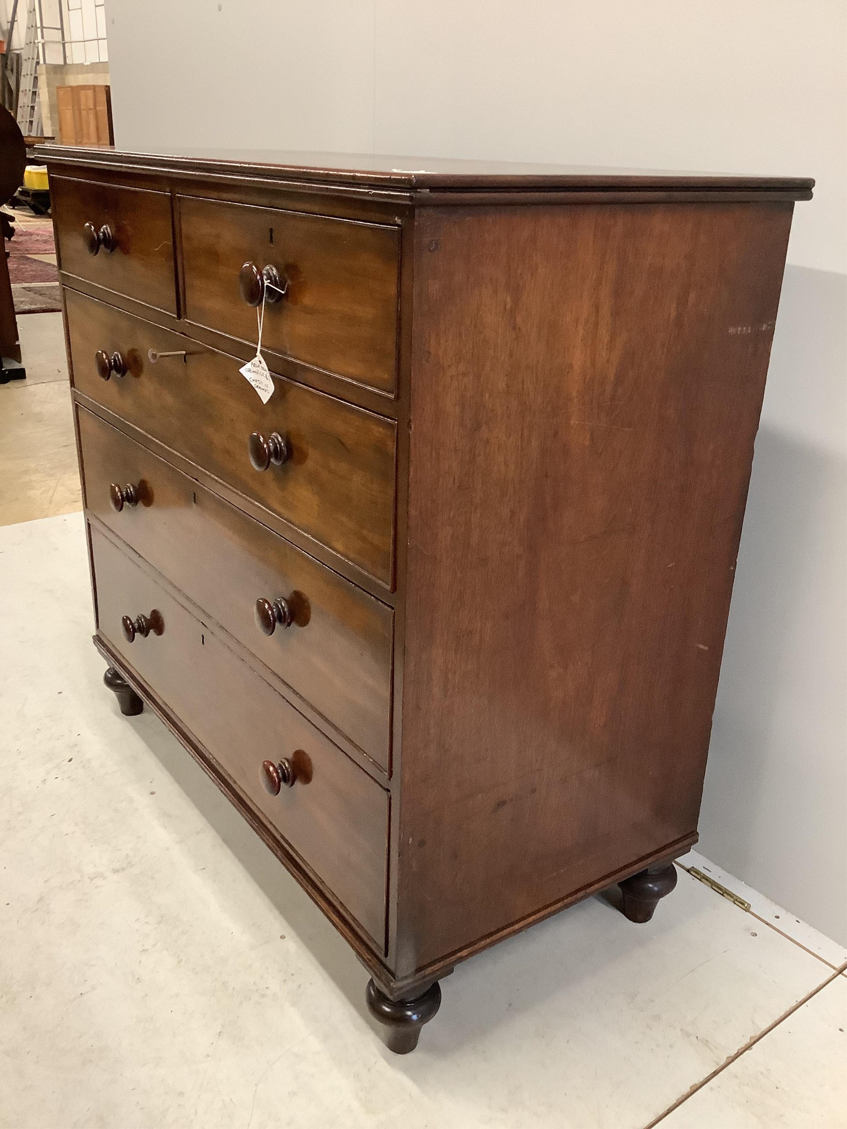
depth to the surface at (740,31) = 1.91 meters
depth margin the surface at (576,18) over the surface at (693,451) = 0.31 meters
camera-to-bun foot at pixel (402,1015) distance = 1.84 meters
distance from camera to the surface at (658,629) = 1.89 meters
3D dist the bun foot at pixel (402,1015) to the surface at (658,629) = 0.58 meters
the surface at (576,18) distance from the surface at (740,31) = 0.30 meters
